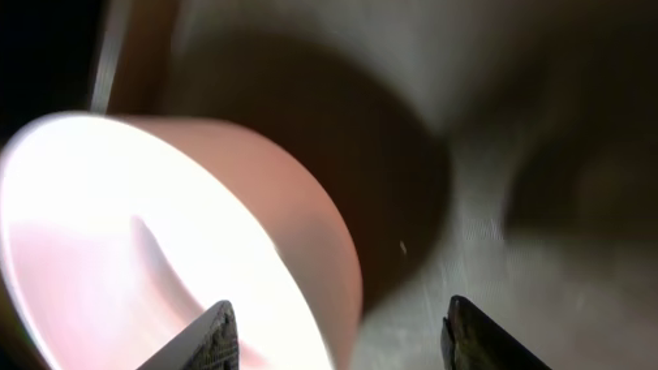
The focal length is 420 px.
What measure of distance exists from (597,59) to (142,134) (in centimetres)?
10.7

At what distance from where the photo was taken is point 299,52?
12.4 cm

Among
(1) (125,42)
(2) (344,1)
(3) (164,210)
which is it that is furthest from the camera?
(3) (164,210)

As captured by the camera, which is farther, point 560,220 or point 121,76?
point 121,76

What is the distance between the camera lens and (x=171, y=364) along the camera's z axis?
2.76 inches

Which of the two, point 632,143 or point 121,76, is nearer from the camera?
point 632,143

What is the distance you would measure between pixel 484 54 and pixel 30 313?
6.83 inches

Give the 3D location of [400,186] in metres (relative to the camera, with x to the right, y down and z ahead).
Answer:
(0.021, 0.001, 0.125)

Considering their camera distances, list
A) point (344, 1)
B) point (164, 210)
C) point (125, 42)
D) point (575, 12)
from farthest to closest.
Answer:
1. point (164, 210)
2. point (125, 42)
3. point (344, 1)
4. point (575, 12)

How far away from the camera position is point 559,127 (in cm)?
10.3

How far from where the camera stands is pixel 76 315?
0.540ft

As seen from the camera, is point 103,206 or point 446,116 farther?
point 103,206

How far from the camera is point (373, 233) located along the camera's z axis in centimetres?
13.4

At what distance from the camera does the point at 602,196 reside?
0.104 metres

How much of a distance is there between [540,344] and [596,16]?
90 mm

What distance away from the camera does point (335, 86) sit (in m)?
0.123

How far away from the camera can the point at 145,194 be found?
16.7 cm

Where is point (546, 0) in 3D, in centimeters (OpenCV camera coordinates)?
(5.0, -4.2, 9.5)

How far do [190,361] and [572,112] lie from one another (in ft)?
0.326

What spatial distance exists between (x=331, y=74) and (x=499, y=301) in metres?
0.083

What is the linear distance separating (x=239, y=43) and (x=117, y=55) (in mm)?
53

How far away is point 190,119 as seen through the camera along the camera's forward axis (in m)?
0.148

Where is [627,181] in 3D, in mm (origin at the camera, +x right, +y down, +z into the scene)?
(72, -1, 101)
